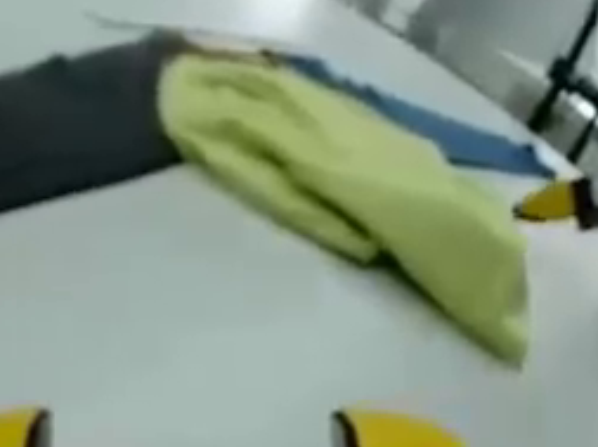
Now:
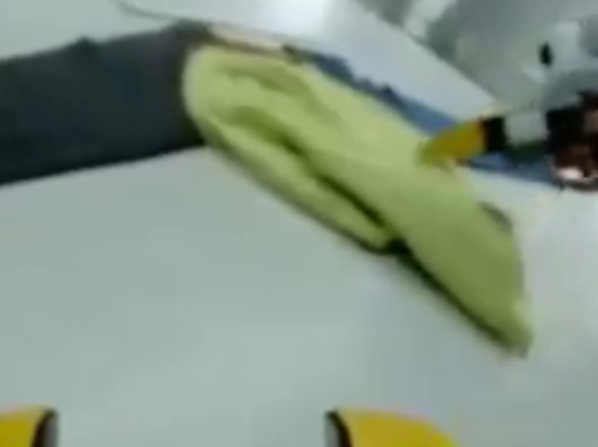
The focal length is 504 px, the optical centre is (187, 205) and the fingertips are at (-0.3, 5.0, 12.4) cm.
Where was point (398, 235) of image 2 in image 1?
[385, 247]
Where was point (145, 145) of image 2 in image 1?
[123, 167]
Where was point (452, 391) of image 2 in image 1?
[449, 401]
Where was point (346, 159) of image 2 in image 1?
[330, 171]
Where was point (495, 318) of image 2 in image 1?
[489, 331]
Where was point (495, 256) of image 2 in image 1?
[488, 267]
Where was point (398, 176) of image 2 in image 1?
[383, 184]
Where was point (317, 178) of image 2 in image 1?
[301, 191]
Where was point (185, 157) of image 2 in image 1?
[164, 177]
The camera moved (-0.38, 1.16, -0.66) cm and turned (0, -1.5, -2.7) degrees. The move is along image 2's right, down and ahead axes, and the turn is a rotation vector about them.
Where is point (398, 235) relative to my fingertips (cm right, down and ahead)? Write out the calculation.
Same point in image 1: (385, 247)
Lens distortion: significant, but it mostly cancels in the depth
With the camera's turn undone = (385, 247) rotated by (0, 1.5, 2.7) degrees = (398, 257)
Parallax in y = 257 - 235 = 22 px
Pixels from centre = 257 - 205 = 52 px
Depth = (focal length · move down - pixels from centre · move ahead) / parallax = (504 · 1.16 - 52 · (-0.66)) / 22 = (584.64 - (-34.32)) / 22 = 618.96 / 22 = 28.1 cm
Right of the camera ≈ 12.6 cm
Down from the camera ≈ 1.8 cm
From the fingertips = (right, down, depth) - fingertips = (12.6, 1.8, 28.1) - (-0.3, 5.0, 12.4) = (12.9, -3.2, 15.7) cm
Would closing now pinch that exact spot? no
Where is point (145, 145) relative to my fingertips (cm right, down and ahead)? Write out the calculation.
Same point in image 1: (123, 167)
Lens distortion: small
With the camera's turn undone = (123, 167) rotated by (0, 1.5, 2.7) degrees = (138, 164)
Parallax in y = 164 - 145 = 19 px
Pixels from centre = 164 - 205 = -41 px
Depth = (focal length · move down - pixels from centre · move ahead) / parallax = (504 · 1.16 - (-41) · (-0.66)) / 19 = (584.64 - 27.06) / 19 = 557.58 / 19 = 29.3 cm
Right of the camera = (x - centre x) · depth / focal length = (145 - 187) · 29.3 / 504 = -2.4 cm
Down from the camera = (y - centre y) · depth / focal length = (145 - 205) · 29.3 / 504 = -3.5 cm
From the fingertips = (right, down, depth) - fingertips = (-2.4, -3.5, 29.3) - (-0.3, 5.0, 12.4) = (-2.1, -8.5, 16.9) cm
Would closing now pinch that exact spot? no
